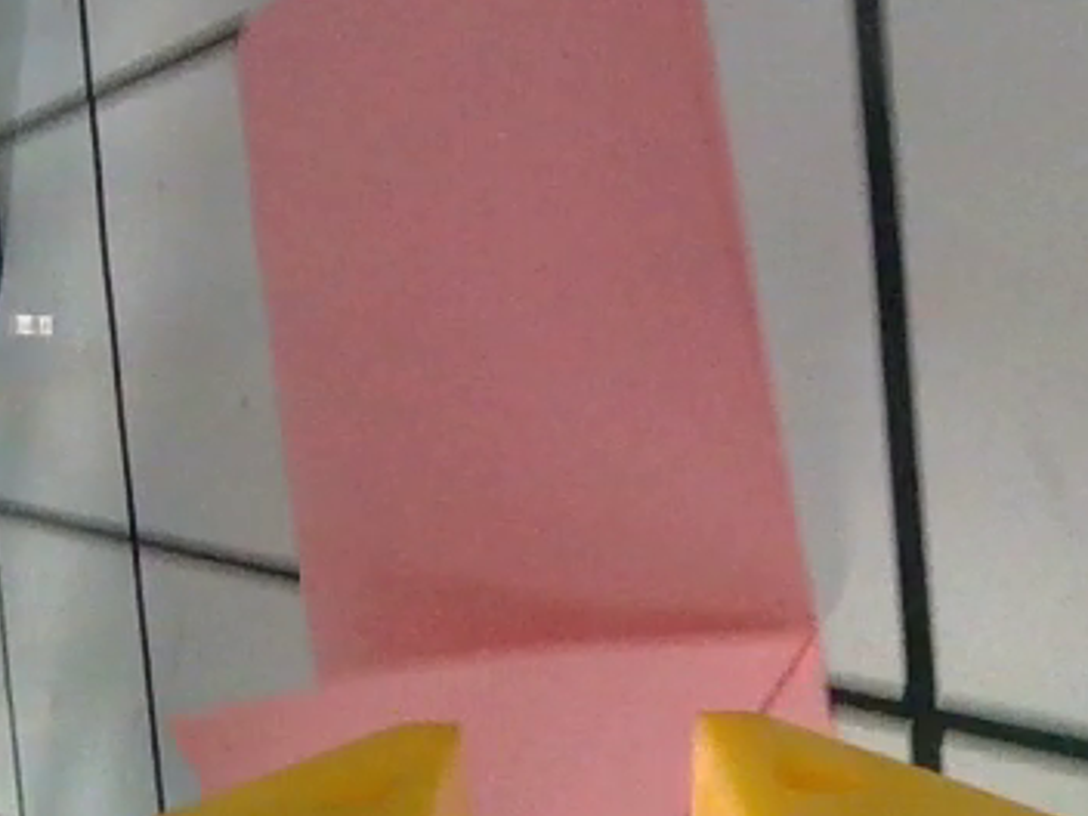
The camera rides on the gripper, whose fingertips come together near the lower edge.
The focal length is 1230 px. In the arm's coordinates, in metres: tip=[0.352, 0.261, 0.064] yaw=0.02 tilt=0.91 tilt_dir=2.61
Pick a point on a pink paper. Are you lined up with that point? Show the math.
Pink paper: pixel (530, 425)
Where the gripper would land if lowered straight down: (937, 642)
Offset right in the image: about -0.063 m
Offset up in the image: about 0.018 m
Image right, in the arm's axes = (cos(yaw), sin(yaw)) = (cos(0.02), sin(0.02)) = (1.000, 0.020)
Image up, in the arm's axes = (-sin(yaw), cos(yaw)) = (-0.020, 1.000)
Move = offset right * image right + offset up * image up = -0.063 * (1.000, 0.020) + 0.018 * (-0.020, 1.000) = (-0.063, 0.017) m
Target = tip + move = (0.352, 0.261) + (-0.063, 0.017) = (0.289, 0.278) m
Length of the move = sqrt((-0.063)^2 + 0.017^2) = 0.065 m
Lined up (within 0.02 m)? 0.065 >= 0.02, so no
